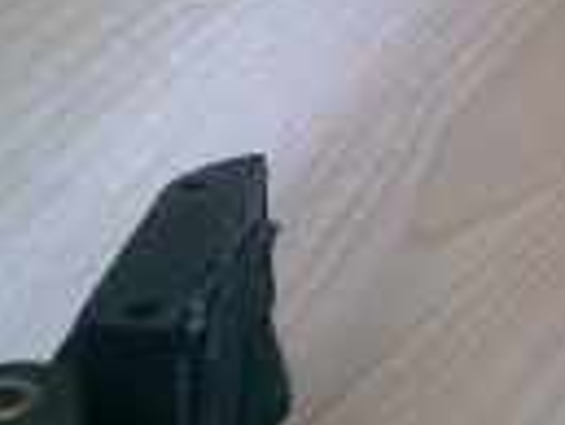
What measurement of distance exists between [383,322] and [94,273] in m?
0.05

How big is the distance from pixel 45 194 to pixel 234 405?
7.8 centimetres

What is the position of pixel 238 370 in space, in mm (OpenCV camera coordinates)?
(-4, 15, 92)

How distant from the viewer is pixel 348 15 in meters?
0.18

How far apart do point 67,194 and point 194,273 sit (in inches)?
3.19

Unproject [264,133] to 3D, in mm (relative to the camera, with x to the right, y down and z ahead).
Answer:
(-2, -14, 166)

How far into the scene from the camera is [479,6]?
0.18 m

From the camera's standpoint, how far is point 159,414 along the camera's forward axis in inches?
3.02

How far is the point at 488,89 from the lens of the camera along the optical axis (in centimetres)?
17.5

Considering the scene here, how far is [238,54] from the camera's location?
171mm

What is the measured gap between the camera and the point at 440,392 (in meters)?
0.15

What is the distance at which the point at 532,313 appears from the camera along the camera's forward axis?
6.29 inches

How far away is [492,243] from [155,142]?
0.06 metres

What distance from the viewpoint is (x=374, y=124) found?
6.67 inches

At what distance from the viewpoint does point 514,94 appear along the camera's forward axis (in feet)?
0.57

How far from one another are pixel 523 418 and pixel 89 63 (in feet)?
0.31

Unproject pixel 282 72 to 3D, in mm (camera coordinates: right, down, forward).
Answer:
(1, -25, 171)
